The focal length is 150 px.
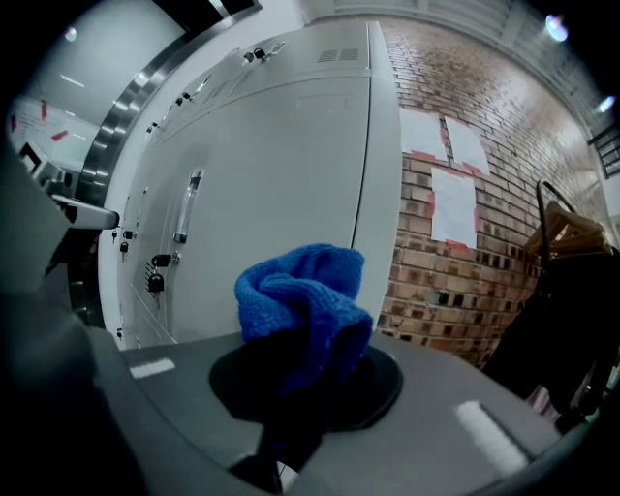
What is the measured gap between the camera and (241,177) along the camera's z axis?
14.2cm

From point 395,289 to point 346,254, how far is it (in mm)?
485

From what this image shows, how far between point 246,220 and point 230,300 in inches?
3.26

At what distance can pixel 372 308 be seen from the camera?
9.8 centimetres

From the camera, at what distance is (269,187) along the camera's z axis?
13.0cm

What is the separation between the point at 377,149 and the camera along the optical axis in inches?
4.15

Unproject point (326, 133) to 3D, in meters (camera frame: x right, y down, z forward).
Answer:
(0.016, -0.111, 0.119)

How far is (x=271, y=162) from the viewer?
0.133 metres

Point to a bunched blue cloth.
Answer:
(306, 305)

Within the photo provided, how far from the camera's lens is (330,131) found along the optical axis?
0.388 ft

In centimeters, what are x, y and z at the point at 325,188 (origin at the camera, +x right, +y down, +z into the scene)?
(1.3, -4.9, 11.5)

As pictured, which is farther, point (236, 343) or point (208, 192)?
point (208, 192)

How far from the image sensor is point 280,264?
9.7cm

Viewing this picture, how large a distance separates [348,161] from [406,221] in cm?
47.8

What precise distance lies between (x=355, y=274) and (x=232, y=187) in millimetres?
153

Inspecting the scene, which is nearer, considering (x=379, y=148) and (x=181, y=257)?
(x=379, y=148)

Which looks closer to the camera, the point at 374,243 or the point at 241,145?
the point at 374,243

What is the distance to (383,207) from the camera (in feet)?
0.334
